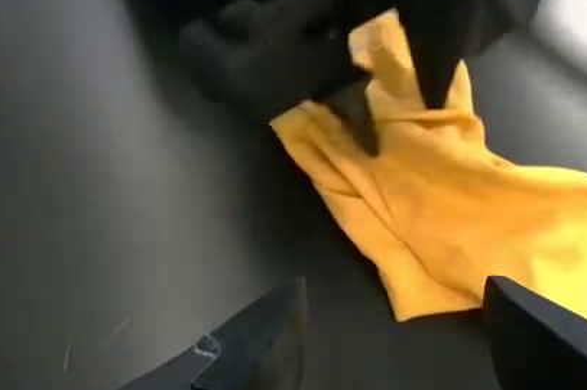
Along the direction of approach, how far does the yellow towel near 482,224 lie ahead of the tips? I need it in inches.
I'd say 6.3 in.
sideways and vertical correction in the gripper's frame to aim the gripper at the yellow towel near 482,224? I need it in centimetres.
Move the gripper 5.8 cm to the right and 4.0 cm down.
